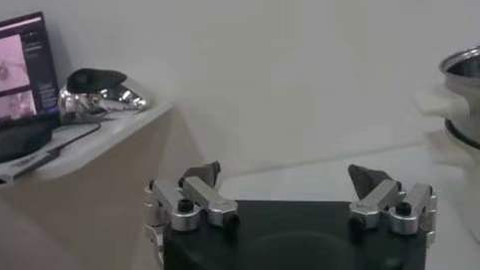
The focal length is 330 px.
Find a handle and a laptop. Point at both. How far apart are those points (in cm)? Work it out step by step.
Handle: at (442, 102), depth ≈ 33.9 cm
Laptop: at (4, 90), depth ≈ 74.0 cm
Difference in the image plane ≈ 78.2 cm
Depth difference = 74.0 - 33.9 = 40.1 cm
Straight-line distance = sqrt(difference in the image plane^2 + depth difference^2) = sqrt(78.2^2 + 40.1^2) = 87.9 cm
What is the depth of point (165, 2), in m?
0.71
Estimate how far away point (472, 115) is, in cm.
32.0
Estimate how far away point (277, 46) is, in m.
0.70
